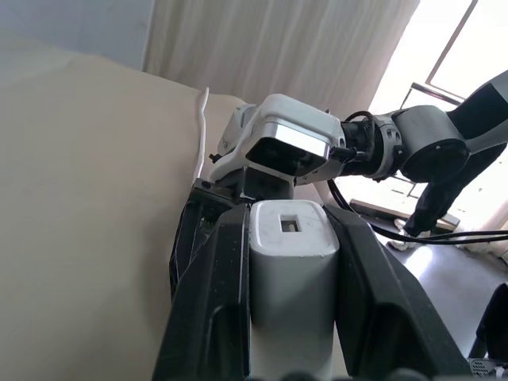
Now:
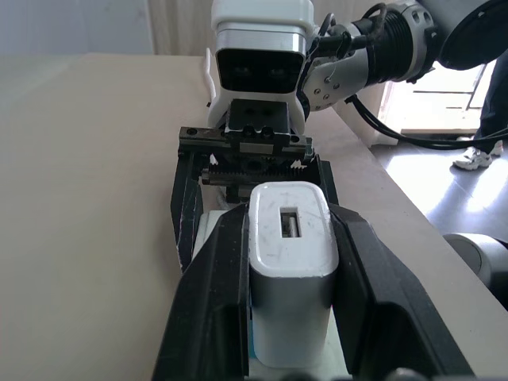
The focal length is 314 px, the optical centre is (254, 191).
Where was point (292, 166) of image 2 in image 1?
hidden
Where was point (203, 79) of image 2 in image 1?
[196, 116]
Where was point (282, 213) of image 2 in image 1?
moved
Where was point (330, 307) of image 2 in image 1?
on the gripper
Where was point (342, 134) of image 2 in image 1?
hidden
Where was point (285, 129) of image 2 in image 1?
hidden
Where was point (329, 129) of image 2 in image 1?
hidden
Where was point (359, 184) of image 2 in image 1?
hidden
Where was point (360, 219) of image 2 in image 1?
on the gripper
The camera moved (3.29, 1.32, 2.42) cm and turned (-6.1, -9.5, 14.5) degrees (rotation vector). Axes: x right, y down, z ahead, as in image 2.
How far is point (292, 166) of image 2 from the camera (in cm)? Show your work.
Same point in image 1: hidden, so can't triangulate
Depth by eye ≈ 18.6 cm
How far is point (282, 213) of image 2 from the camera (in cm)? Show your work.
Same point in image 1: it moved, so can't triangulate
Depth by eye ≈ 9.3 cm
